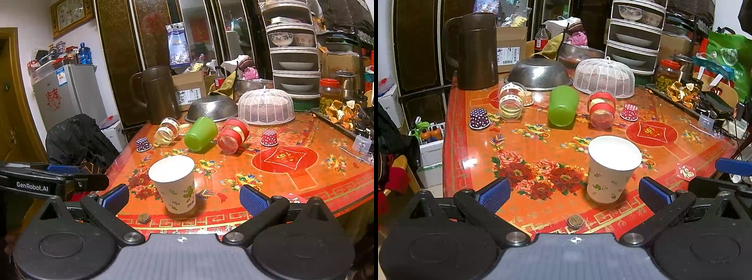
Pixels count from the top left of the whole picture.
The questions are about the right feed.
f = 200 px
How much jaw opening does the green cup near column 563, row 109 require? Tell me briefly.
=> Looks like 2.4 inches.
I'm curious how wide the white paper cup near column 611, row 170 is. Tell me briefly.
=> Maybe 2.3 inches.
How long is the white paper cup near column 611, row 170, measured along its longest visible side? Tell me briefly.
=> My estimate is 3.6 inches.
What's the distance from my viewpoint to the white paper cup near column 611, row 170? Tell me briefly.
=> Roughly 8.7 inches.
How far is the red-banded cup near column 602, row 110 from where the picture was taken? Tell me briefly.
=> Maybe 16.3 inches.
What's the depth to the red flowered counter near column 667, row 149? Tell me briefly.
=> 16.0 inches from the camera.
